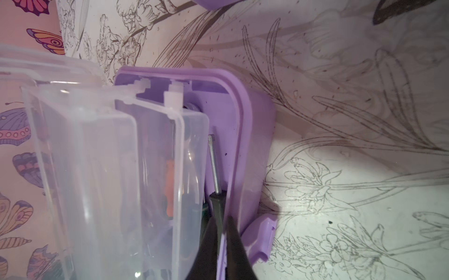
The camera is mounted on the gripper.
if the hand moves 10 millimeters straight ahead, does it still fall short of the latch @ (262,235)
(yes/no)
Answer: Yes.
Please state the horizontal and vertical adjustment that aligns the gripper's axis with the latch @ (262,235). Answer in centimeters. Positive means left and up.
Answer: -3.8, -5.5
